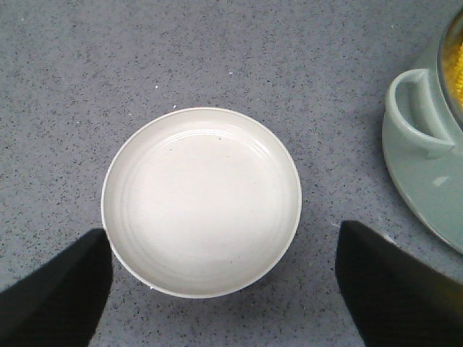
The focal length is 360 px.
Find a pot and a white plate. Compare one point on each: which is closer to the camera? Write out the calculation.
Pot: pixel (423, 116), depth ≈ 29.0 cm
White plate: pixel (201, 195), depth ≈ 37.2 cm
Comparison: 29.0 < 37.2
Closer: pot
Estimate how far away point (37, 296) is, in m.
0.079
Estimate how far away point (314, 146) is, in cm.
40.5
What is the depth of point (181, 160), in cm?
38.8
